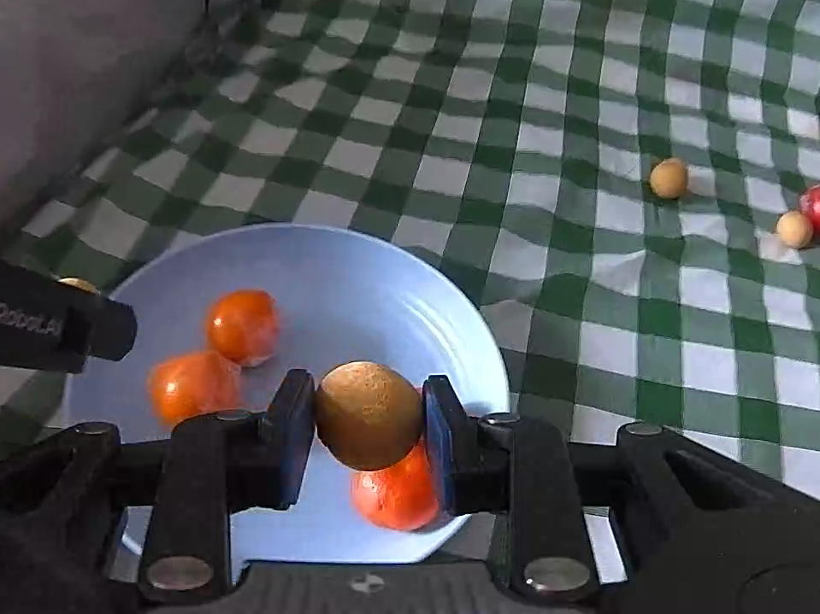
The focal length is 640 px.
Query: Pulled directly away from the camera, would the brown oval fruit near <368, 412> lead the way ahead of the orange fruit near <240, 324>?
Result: No
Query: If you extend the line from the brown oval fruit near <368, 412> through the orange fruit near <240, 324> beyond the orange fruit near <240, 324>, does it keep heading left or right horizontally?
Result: Left
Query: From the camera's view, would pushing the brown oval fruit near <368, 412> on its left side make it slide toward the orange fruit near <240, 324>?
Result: No
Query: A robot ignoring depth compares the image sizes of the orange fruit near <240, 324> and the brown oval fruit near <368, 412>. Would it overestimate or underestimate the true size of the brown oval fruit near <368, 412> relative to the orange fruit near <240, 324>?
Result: Overestimate
